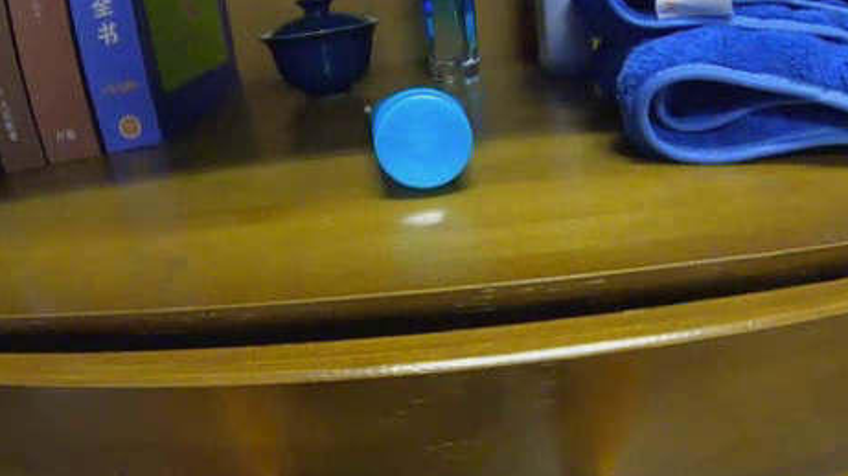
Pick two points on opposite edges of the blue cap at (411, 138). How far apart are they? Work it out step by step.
Physical span ~ 3.1 cm
Edge pixels: (372, 138), (471, 138)
Apparent span = 471 - 372 = 99 px
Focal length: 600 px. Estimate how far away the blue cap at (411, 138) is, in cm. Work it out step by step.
Distance from the camera = focal length * physical span / apparent span = 600 * 3.1 / 99 = 18.8 cm
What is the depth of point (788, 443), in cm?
12.4
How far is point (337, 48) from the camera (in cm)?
33.0
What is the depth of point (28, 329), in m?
0.135
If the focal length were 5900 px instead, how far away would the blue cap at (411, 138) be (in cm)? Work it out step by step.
Distance from the camera = focal length * physical span / apparent span = 5900 * 3.1 / 99 = 184.7 cm
